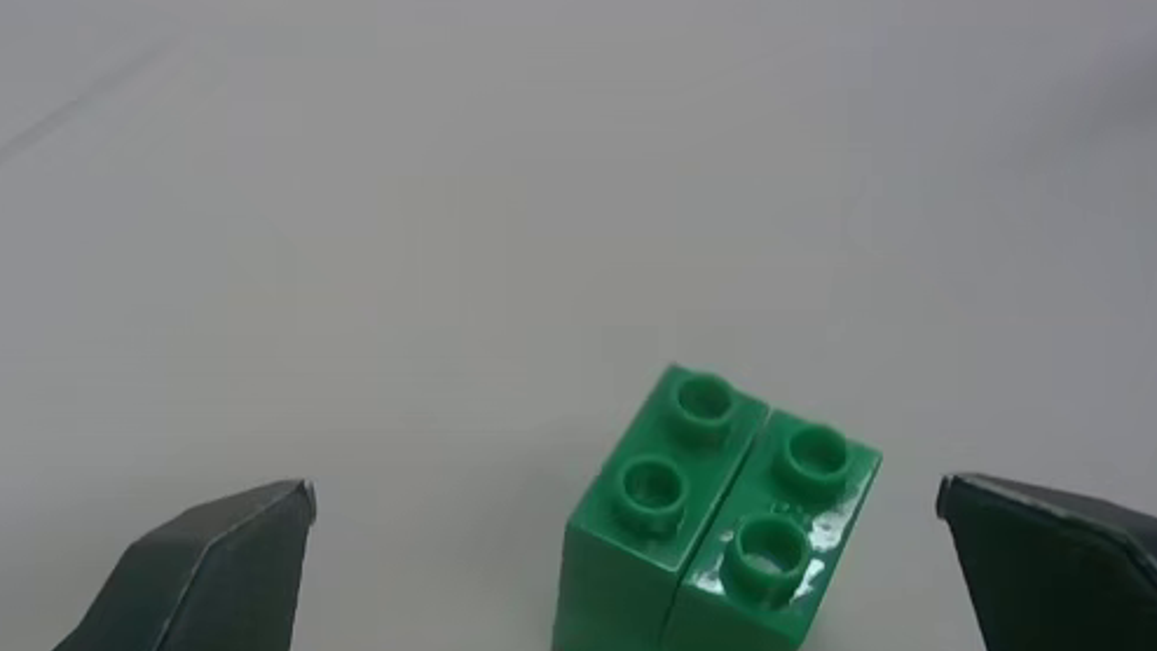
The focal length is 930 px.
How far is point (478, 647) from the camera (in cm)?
13.9
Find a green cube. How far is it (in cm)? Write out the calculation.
Position in the image: (706, 537)
Edge pixels: (592, 489), (815, 607)
Size in pixels = √((815 - 592)² + (607 - 489)²) = 252 px
Actual size ≈ 3.2 cm
Distance = focal length · actual size / size in pixels = 930 · 3.2 / 252 = 11.8 cm
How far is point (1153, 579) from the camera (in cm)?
6.8
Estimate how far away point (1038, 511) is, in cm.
8.3
